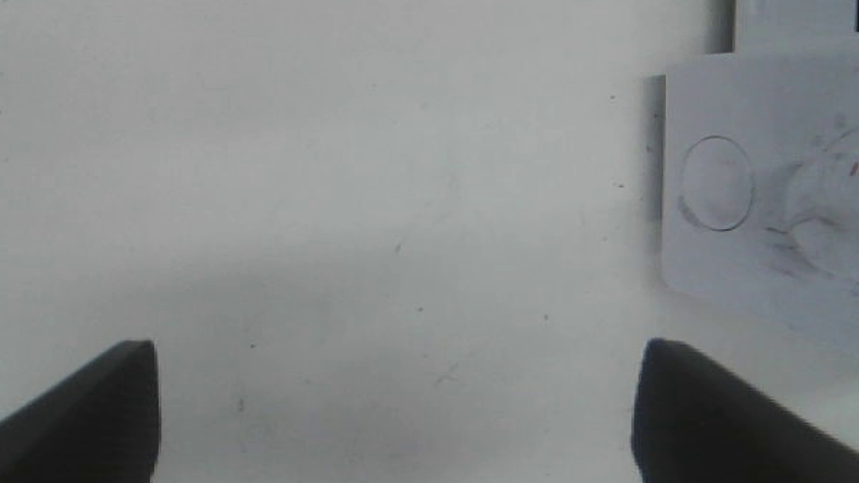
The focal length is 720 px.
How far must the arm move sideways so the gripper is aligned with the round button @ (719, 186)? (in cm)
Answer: 12.5 centimeters right
